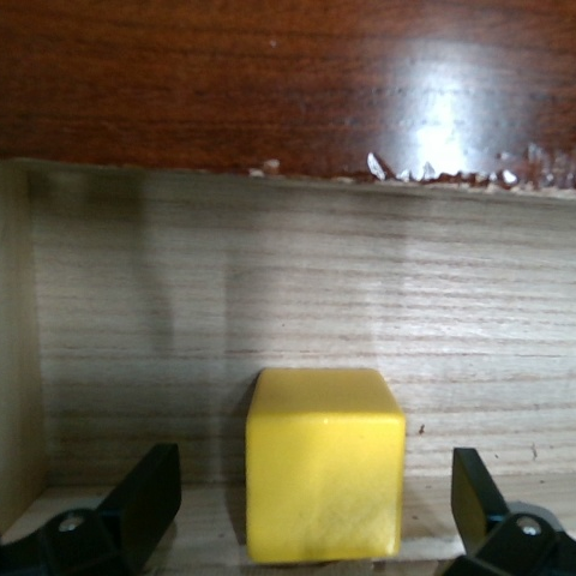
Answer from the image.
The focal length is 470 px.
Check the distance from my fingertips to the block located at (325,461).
0.9 in

